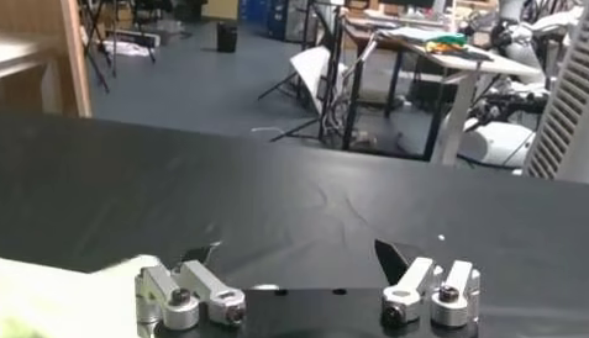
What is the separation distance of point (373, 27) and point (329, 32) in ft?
4.774

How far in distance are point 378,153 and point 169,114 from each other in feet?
4.984

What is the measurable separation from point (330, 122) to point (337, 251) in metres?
2.213

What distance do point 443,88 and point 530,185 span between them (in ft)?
5.924

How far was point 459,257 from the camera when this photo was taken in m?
0.412

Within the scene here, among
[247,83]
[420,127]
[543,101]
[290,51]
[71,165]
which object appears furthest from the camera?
[290,51]

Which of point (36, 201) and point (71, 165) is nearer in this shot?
point (36, 201)

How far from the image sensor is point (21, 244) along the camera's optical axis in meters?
0.352

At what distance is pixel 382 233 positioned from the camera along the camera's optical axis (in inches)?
17.00

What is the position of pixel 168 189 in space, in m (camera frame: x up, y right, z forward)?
(-0.023, -0.144, 0.460)

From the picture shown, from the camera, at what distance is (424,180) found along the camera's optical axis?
552 millimetres

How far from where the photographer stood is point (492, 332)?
32.8 centimetres

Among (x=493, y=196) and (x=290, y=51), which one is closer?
(x=493, y=196)

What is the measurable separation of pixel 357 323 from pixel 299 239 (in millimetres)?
257

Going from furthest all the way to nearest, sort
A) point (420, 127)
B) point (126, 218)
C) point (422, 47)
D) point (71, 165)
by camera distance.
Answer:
point (420, 127) → point (422, 47) → point (71, 165) → point (126, 218)

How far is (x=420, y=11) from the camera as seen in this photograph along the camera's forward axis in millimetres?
3729

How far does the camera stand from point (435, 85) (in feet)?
12.428

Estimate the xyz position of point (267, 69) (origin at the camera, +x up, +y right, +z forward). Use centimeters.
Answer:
(110.8, -30.6, 448.7)

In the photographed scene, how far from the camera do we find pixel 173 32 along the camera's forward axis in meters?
5.443

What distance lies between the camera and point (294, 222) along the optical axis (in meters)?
0.431

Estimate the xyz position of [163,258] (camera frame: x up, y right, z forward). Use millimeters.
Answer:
(-79, -117, 359)

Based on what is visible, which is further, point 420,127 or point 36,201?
point 420,127

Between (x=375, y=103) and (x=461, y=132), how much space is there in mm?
2015
